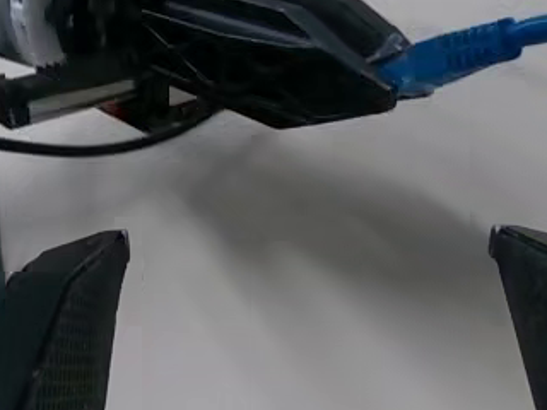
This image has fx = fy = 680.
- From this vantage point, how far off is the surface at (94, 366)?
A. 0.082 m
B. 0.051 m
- A. 0.082 m
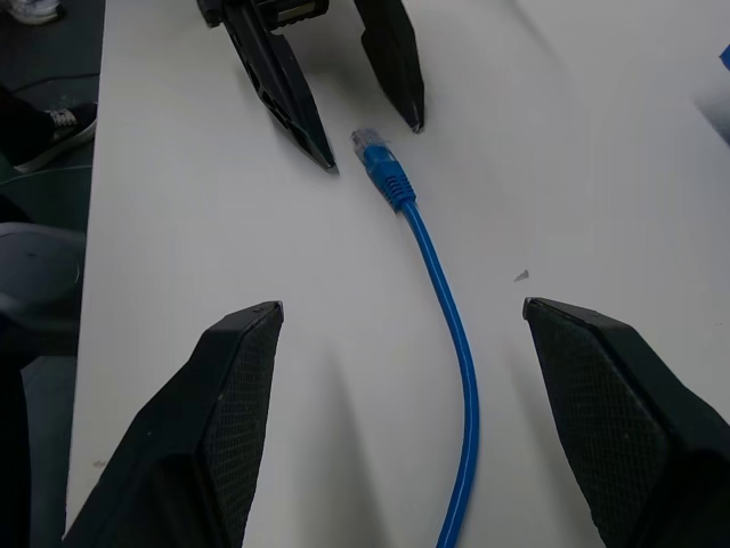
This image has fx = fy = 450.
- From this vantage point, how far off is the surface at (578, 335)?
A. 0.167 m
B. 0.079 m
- B. 0.079 m
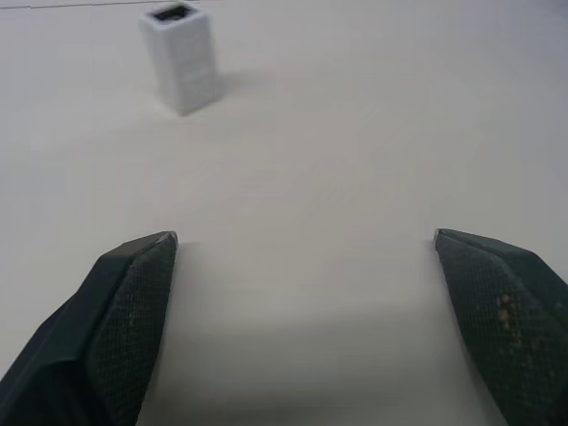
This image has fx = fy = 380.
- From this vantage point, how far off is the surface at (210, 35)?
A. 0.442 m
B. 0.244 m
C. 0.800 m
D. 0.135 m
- D. 0.135 m
